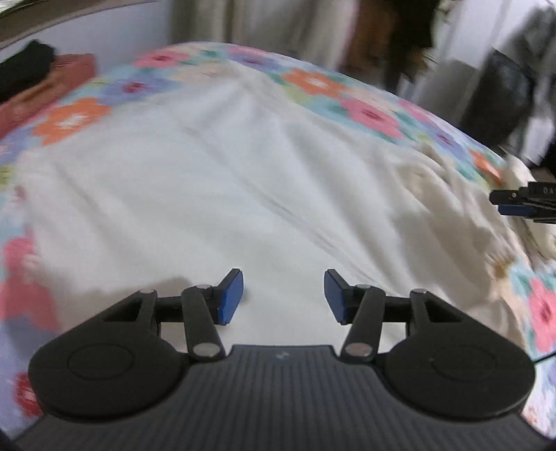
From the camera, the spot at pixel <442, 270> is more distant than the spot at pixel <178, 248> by 5.9 cm.
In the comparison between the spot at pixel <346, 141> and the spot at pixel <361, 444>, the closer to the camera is the spot at pixel <361, 444>.
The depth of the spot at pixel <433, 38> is 66.8 cm.
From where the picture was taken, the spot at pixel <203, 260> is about 21.5 cm away.
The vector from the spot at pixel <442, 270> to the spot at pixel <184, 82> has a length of 57.3 cm.
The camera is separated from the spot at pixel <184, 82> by 46.2 cm.
